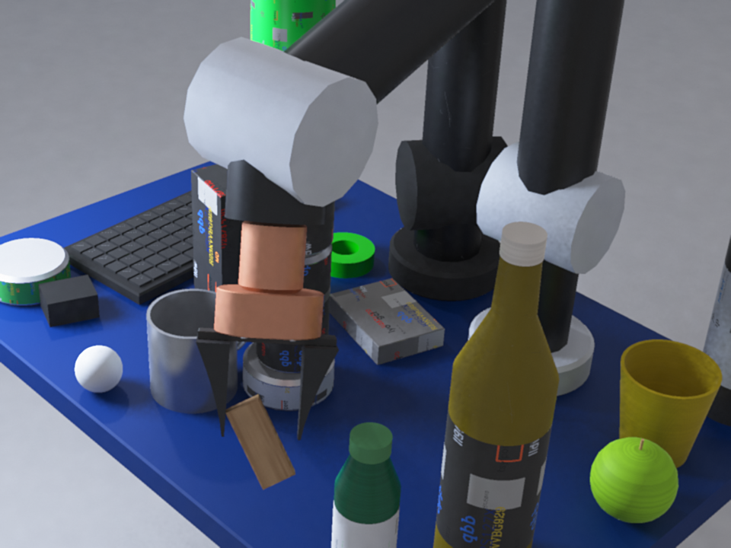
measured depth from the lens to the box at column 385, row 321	121.0cm.
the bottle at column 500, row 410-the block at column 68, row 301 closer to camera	The bottle.
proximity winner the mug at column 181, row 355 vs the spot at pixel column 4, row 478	The mug at column 181, row 355.
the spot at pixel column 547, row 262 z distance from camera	109.9cm.
